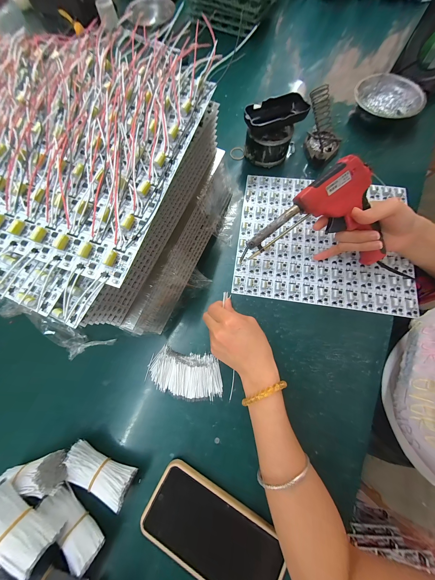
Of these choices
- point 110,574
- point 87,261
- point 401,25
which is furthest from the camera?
point 401,25

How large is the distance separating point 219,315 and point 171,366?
0.351 feet

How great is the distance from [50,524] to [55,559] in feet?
0.143

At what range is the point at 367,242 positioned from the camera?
0.881ft

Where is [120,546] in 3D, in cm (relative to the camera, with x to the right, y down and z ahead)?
(-11.7, 31.0, 23.3)

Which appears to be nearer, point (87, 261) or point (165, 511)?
point (87, 261)

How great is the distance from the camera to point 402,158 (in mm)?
376

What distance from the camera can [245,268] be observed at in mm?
327

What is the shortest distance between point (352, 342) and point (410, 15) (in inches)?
32.76

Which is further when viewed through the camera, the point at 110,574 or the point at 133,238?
the point at 110,574

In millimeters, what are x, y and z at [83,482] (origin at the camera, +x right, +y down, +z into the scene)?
(-160, 229, 230)

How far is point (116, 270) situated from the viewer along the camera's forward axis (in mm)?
160

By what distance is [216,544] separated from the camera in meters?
0.244

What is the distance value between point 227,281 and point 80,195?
219 millimetres

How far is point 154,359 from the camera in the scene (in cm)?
29.5

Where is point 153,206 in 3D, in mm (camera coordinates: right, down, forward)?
(-57, -76, 175)

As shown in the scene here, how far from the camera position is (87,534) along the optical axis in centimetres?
22.2

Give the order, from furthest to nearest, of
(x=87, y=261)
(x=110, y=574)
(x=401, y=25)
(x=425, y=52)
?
(x=401, y=25), (x=425, y=52), (x=110, y=574), (x=87, y=261)

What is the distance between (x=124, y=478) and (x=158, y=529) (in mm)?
78

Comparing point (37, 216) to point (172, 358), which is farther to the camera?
point (172, 358)

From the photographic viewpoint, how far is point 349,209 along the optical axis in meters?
0.255

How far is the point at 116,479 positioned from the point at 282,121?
56.1cm

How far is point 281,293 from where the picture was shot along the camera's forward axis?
1.028 feet
